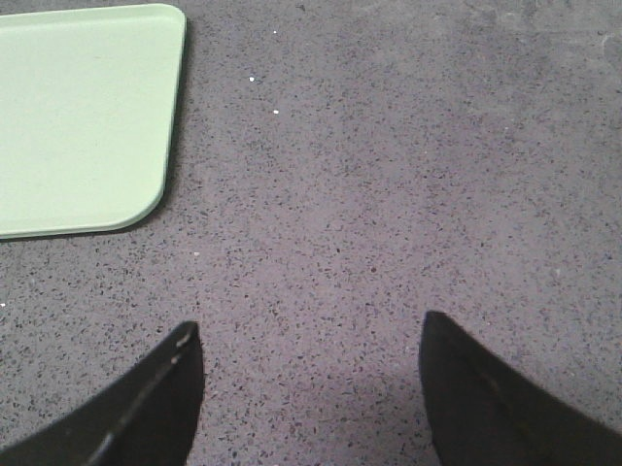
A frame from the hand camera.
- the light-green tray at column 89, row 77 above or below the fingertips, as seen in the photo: Above.
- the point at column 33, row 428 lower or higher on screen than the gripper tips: Lower.
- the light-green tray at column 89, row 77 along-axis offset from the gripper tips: 0.35 m.
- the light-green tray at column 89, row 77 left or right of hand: Left.
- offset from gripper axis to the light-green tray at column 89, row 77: 0.20 m to the left, then 0.04 m up.
